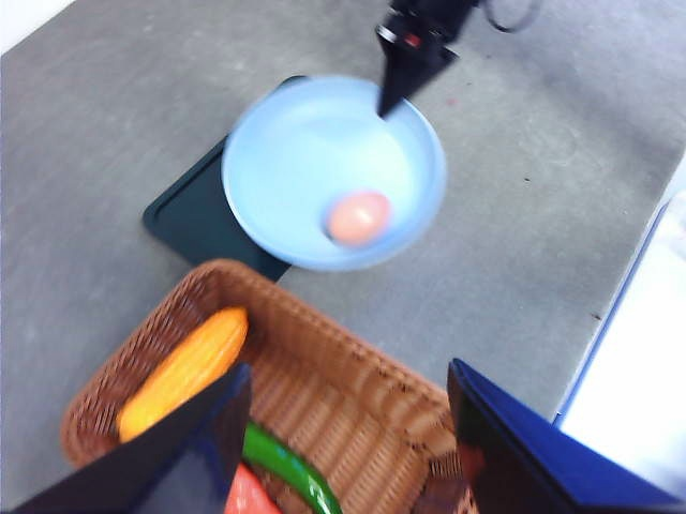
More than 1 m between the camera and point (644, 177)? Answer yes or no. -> no
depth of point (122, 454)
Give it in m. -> Point (122, 454) sits about 0.081 m away.
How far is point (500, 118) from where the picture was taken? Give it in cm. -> About 58.5 cm from the camera.
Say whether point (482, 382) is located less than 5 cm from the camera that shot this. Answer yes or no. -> no
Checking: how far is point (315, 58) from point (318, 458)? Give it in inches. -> It's about 19.2 in.
